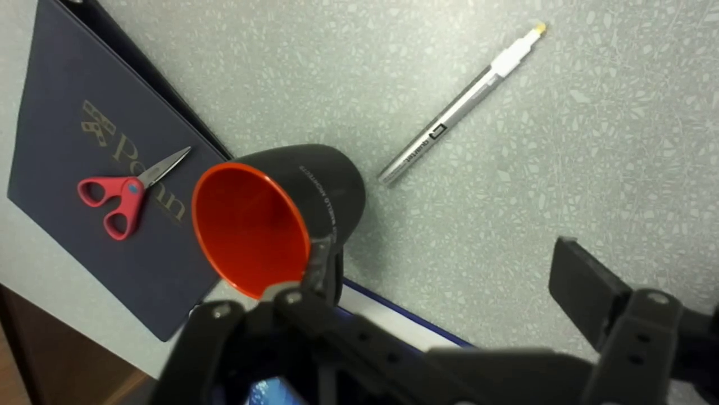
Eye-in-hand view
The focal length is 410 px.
Does the spot at pixel (605,328) appear deeper in the image than the spot at pixel (608,199)?
=> no
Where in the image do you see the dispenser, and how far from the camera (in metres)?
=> No dispenser in view, so I can't say.
distance from camera to the whole pen? Use a full sentence.
=> From the viewpoint of this photo, the whole pen is 0.242 m away.
